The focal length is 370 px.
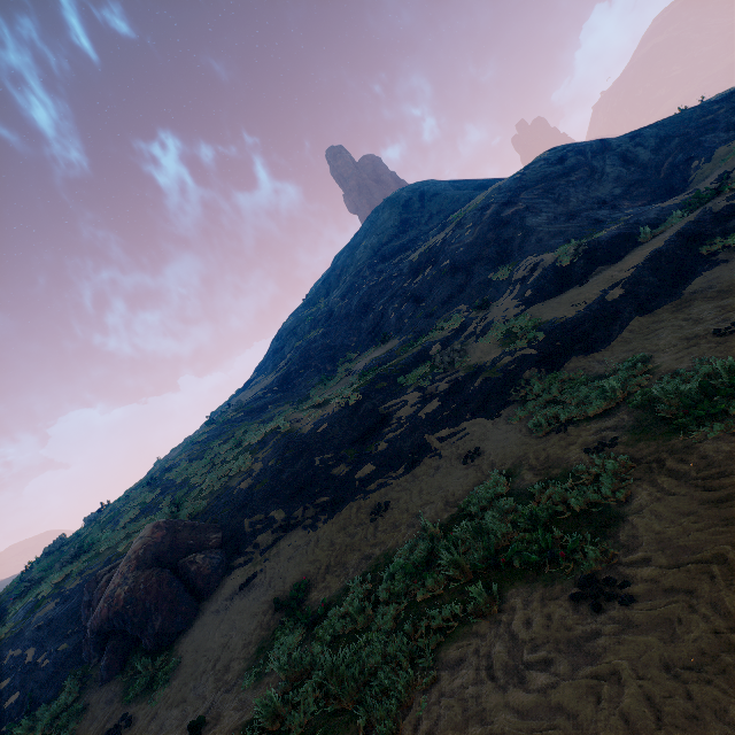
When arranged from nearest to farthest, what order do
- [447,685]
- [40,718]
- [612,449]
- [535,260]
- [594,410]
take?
[447,685] < [612,449] < [594,410] < [40,718] < [535,260]

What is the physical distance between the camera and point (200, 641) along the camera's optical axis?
28.7 feet

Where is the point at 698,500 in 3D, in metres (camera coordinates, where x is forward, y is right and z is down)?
(3.84, 3.47, 1.39)

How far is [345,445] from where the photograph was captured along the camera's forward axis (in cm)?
1319

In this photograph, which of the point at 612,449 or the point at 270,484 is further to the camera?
the point at 270,484

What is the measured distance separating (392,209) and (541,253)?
86.5 ft

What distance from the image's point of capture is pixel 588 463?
5.84 meters

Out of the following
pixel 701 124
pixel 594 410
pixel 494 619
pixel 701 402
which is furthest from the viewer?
pixel 701 124

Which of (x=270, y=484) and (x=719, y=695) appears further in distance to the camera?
(x=270, y=484)

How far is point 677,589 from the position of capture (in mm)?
3111

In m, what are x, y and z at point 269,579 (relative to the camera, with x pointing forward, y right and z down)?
(9.45, -2.53, 5.45)

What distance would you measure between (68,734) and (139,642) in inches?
78.3

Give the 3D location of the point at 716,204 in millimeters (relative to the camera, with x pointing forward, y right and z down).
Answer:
(12211, 11581, -5400)

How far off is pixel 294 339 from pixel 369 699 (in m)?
33.6

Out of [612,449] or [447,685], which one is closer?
[447,685]

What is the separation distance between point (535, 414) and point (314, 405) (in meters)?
11.3

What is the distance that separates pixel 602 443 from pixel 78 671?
1482 cm

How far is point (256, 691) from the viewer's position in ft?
19.3

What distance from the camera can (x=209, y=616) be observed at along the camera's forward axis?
9500 mm

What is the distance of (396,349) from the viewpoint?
19375mm

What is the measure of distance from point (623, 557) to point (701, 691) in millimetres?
1548

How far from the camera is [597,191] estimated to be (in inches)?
842

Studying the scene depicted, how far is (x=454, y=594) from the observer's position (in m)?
4.96
